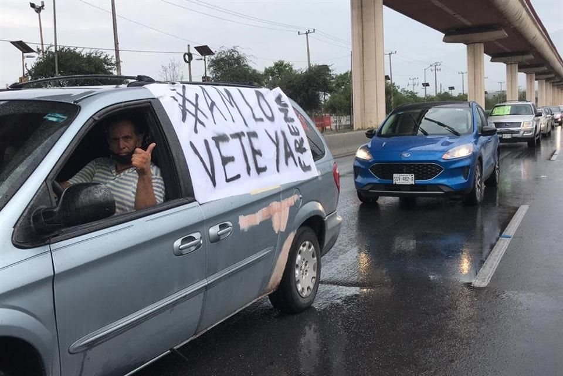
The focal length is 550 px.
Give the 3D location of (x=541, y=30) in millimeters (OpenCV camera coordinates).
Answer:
(24323, -14671, 51406)

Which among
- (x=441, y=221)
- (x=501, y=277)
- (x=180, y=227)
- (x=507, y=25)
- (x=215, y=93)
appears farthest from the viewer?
(x=507, y=25)

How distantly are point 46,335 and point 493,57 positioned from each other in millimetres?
73939

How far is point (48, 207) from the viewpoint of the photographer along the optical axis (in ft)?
7.93

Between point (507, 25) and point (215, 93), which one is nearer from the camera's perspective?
point (215, 93)

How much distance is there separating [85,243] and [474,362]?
2610mm

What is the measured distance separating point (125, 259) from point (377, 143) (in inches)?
282

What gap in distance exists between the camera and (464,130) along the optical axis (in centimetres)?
948

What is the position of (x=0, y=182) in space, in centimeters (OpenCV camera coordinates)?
(-130, -3, 255)

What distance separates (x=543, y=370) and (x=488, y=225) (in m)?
4.58

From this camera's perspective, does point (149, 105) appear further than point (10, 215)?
Yes

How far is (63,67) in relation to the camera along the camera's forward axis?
142 feet

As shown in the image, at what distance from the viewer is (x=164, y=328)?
9.74 ft

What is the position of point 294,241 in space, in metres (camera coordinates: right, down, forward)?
(0.10, 0.42, 4.31)

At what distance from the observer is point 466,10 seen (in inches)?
1458

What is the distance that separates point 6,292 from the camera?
2.17 metres

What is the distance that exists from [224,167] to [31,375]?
1623 millimetres

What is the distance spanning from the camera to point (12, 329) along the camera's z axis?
2182 millimetres

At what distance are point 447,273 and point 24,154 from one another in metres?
4.34

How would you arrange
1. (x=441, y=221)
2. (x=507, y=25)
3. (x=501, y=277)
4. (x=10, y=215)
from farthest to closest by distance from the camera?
(x=507, y=25) > (x=441, y=221) > (x=501, y=277) > (x=10, y=215)

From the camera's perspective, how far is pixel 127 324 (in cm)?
271

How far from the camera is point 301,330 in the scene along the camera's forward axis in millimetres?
4234

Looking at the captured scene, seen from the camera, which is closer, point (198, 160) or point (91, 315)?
point (91, 315)
